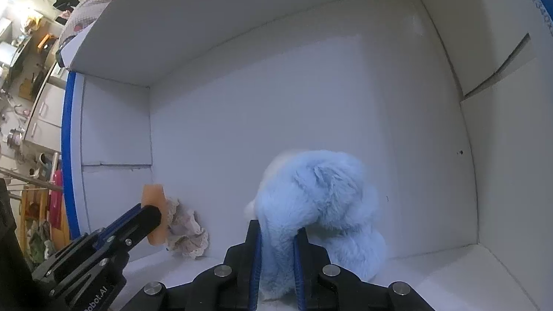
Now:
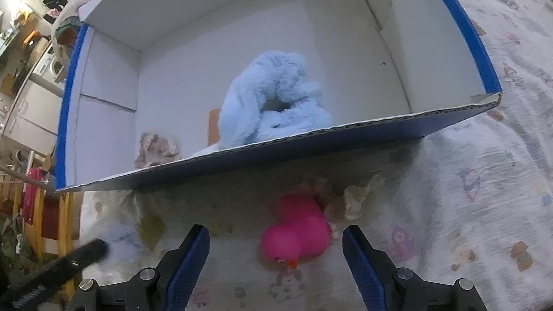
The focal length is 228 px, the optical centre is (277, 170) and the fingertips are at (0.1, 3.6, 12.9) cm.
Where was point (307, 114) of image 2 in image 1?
[359, 257]
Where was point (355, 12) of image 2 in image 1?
[430, 62]
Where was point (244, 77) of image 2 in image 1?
[278, 202]
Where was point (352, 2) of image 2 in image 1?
[426, 44]
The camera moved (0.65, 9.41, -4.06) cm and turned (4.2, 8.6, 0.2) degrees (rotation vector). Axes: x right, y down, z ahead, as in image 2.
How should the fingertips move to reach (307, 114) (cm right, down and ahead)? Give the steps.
Same point in image 1: (359, 257)
Lens distortion: large, but it mostly cancels out here
Without the rotation = (359, 257) rotated by (-4.2, -8.6, -0.2) degrees = (324, 272)
Shift in y = 272 - 114 = 158 px
Pixels from centre = 272 - 170 = 102 px
Depth = (focal length · move down - pixels from centre · move ahead) / shift = (228 · 9.41 - 102 · (-4.06)) / 158 = (2145.48 - (-414.12)) / 158 = 2559.6 / 158 = 16.2 cm
Right of the camera = (x - centre x) · depth / focal length = (307 - 277) · 16.2 / 228 = 2.1 cm
Down from the camera = (y - centre y) · depth / focal length = (114 - 170) · 16.2 / 228 = -4.0 cm
From the fingertips = (right, down, depth) - fingertips = (2.1, -4.0, 16.2) - (0.1, 3.6, 12.9) = (2.0, -7.6, 3.3) cm
Would closing now pinch that exact spot? no
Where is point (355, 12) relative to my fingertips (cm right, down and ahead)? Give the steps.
Same point in image 1: (430, 62)
Lens distortion: too large to triangulate
Estimated depth ≈ 18.2 cm
Right of the camera ≈ 8.0 cm
Down from the camera ≈ -16.2 cm
From the fingertips = (right, down, depth) - fingertips = (8.0, -16.2, 18.2) - (0.1, 3.6, 12.9) = (7.9, -19.8, 5.3) cm
Would closing now pinch that exact spot? no
